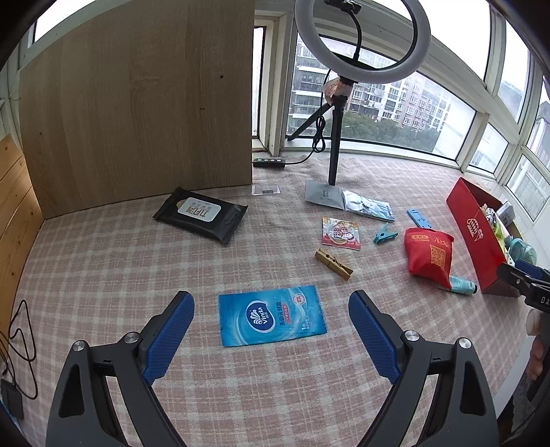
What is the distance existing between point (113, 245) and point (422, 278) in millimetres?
517

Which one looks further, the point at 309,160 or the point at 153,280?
the point at 309,160

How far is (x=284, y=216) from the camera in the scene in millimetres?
348

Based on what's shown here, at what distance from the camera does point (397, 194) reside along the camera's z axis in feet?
1.407

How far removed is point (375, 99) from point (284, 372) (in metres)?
0.657

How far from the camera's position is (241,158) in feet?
1.184

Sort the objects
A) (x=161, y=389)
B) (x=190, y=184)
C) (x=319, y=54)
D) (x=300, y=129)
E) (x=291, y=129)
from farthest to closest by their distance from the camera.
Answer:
1. (x=291, y=129)
2. (x=300, y=129)
3. (x=190, y=184)
4. (x=319, y=54)
5. (x=161, y=389)

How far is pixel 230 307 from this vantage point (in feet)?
0.784

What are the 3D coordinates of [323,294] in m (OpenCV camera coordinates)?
(0.067, 0.079, 0.261)

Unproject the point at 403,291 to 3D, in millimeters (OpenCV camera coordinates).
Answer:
(198, 87, 265)

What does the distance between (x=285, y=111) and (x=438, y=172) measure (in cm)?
59.9

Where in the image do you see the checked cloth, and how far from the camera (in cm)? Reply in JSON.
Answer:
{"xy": [103, 268], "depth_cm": 25.0}

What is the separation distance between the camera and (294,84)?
406 millimetres

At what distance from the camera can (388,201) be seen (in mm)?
406

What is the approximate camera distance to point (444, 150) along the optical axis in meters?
0.618

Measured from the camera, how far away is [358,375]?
18.9 centimetres

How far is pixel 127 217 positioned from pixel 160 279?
0.524ft

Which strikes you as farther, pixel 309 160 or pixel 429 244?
pixel 309 160
